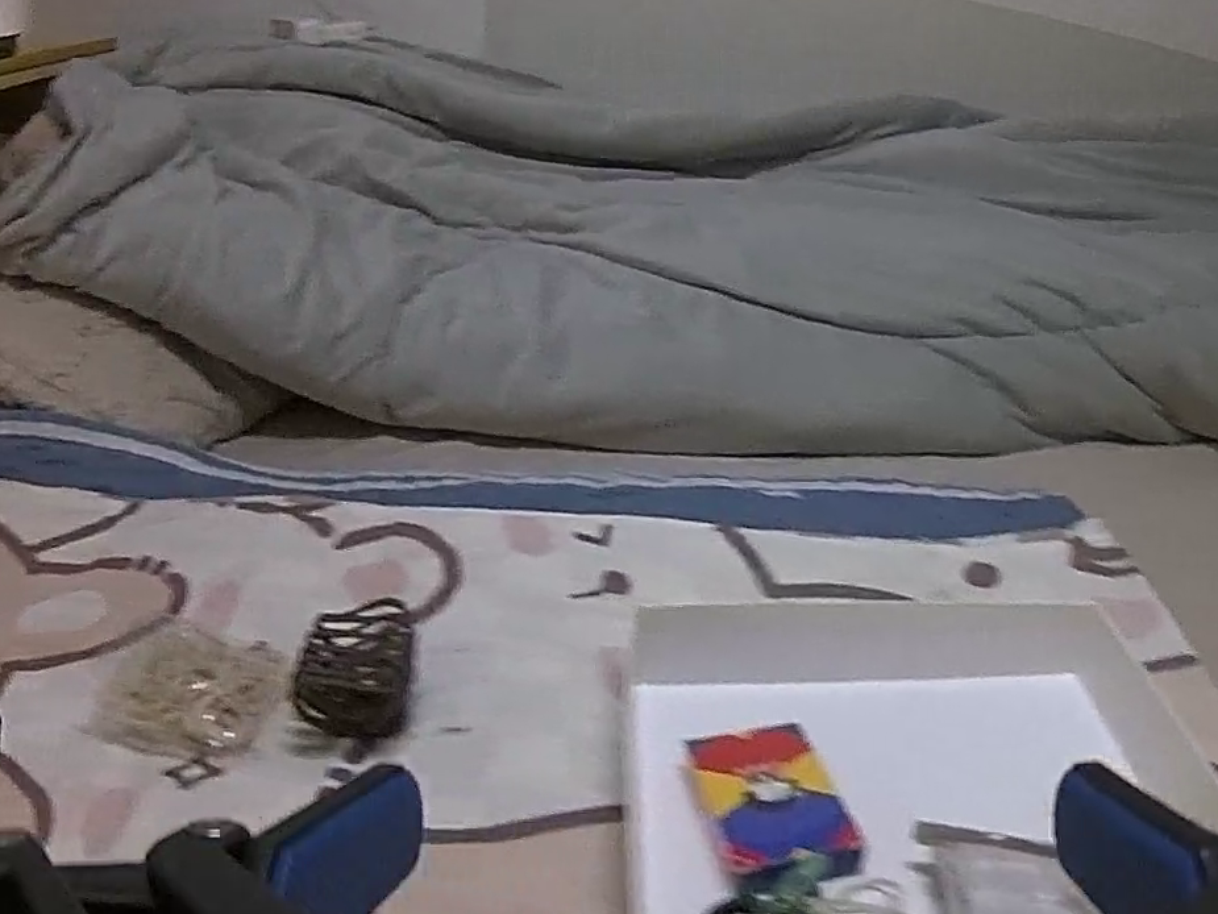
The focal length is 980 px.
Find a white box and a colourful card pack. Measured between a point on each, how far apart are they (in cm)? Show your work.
White box: pixel (934, 711), depth: about 52.7 cm
Colourful card pack: pixel (765, 789), depth: about 44.1 cm
Offset across the image: about 9.6 cm
Depth offset = 52.7 - 44.1 = 8.6 cm
Straight-line distance = sqrt(offset across the image^2 + depth offset^2) = sqrt(9.6^2 + 8.6^2) = 12.9 cm
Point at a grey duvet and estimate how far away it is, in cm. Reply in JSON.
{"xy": [407, 236], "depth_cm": 80.7}
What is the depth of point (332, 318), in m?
0.73
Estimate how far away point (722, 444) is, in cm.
80.5
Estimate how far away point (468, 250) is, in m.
0.82
